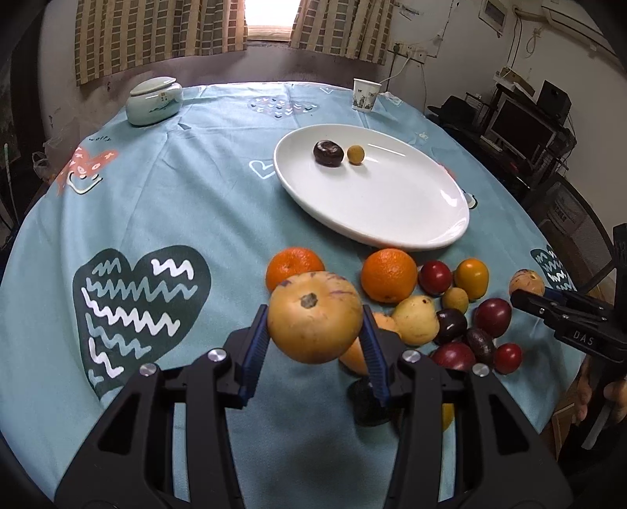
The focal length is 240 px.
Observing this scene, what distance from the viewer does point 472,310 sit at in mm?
201

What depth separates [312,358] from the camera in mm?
93

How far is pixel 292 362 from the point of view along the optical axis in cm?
15.1

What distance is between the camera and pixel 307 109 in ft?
1.569

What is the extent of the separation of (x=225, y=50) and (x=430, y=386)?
3.800 ft

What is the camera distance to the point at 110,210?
20.7 centimetres

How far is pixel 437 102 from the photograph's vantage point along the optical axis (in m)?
1.149

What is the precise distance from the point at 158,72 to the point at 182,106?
2.397ft

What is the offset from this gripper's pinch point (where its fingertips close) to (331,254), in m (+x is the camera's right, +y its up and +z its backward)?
(0.017, 0.029, -0.090)

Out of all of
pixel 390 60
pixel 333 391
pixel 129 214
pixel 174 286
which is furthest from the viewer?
pixel 390 60

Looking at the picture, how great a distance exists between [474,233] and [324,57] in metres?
1.113

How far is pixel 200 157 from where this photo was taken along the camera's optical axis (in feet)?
0.971

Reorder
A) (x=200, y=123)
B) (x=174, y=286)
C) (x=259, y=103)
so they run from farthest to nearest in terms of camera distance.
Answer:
(x=259, y=103)
(x=200, y=123)
(x=174, y=286)

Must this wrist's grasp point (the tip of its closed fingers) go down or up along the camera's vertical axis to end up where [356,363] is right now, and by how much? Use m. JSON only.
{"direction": "down", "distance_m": 0.038}

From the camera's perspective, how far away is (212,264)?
0.632 ft

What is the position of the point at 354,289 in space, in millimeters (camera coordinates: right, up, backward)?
(18, -19, -107)

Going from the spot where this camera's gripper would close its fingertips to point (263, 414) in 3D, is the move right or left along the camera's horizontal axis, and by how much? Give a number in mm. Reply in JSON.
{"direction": "left", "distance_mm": 32}

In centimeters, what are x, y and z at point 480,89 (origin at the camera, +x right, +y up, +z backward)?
(109.0, 104.0, -101.8)

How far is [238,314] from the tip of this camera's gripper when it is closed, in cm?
6.9

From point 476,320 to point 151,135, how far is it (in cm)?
54.5

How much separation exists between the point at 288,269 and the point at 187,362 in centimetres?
9.9

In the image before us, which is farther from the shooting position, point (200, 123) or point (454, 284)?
point (200, 123)

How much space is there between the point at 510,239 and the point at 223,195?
0.420m

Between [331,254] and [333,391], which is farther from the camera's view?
[331,254]

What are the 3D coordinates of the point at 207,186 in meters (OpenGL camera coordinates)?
(-0.123, 0.072, -0.256)

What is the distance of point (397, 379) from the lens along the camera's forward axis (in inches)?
2.56

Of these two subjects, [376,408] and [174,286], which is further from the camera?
[174,286]
